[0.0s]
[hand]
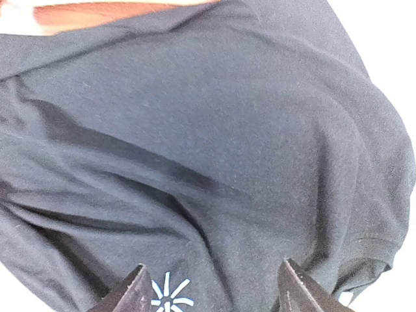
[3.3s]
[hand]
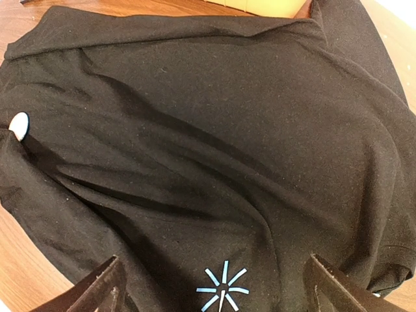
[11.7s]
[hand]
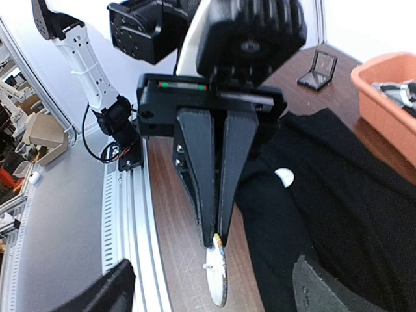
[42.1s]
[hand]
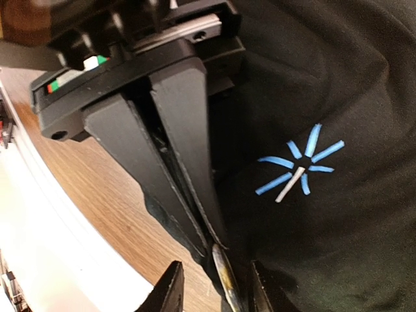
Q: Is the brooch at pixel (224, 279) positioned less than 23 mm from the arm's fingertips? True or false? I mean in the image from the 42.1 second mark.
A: True.
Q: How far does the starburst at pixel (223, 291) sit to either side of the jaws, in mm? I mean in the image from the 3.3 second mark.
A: 9 right
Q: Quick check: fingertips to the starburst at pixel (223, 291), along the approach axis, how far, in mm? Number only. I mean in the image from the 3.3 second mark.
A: 42
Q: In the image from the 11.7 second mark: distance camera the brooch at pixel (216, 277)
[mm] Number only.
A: 103
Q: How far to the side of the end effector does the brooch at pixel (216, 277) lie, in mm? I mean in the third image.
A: 1 right
